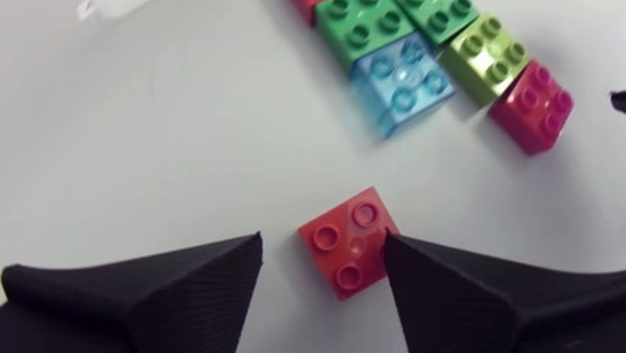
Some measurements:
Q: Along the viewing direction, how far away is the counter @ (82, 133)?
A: That's 5.7 in.
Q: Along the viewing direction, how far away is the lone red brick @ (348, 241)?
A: That's 4.7 in.
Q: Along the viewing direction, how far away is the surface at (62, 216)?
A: That's 5.5 in.
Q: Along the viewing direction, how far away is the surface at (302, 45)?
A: That's 5.9 in.
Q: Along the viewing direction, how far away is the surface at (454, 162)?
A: That's 5.6 in.
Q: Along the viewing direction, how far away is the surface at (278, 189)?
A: That's 5.6 in.
